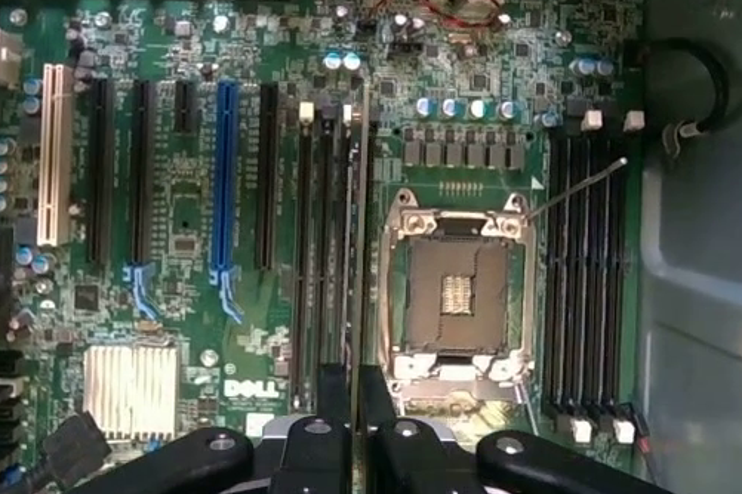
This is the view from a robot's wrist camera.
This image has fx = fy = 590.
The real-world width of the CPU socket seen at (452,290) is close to 8 cm.
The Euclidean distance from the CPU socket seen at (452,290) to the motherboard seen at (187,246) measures 13 cm.
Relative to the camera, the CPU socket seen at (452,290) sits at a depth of 29 cm.
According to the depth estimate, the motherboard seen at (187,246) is 29 cm from the camera.
